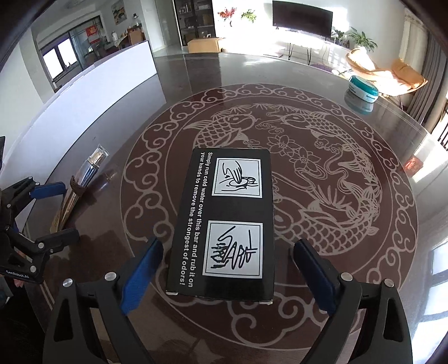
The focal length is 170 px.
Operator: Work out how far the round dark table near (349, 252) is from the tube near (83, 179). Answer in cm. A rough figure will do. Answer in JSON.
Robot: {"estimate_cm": 28}
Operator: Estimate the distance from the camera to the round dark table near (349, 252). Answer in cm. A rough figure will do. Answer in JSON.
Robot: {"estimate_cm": 11}
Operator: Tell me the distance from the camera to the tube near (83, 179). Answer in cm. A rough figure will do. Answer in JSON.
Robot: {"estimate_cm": 15}
